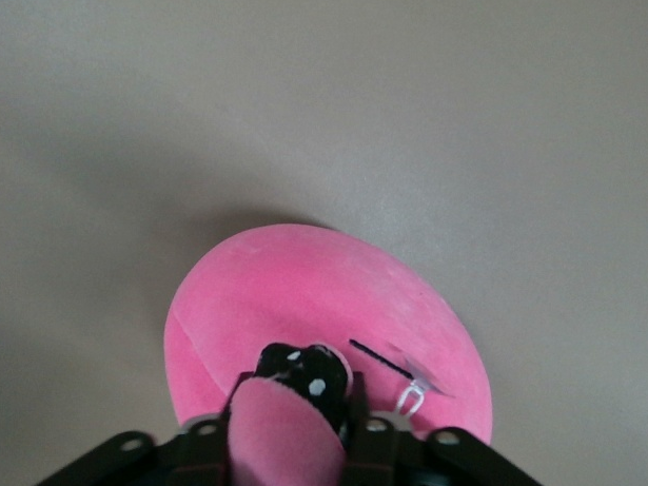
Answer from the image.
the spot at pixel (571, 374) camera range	0.300 meters
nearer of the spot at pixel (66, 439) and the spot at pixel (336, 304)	the spot at pixel (336, 304)
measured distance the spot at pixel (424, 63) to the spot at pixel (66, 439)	0.359 meters
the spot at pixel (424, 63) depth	0.270 meters
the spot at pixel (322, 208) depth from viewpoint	0.277 meters
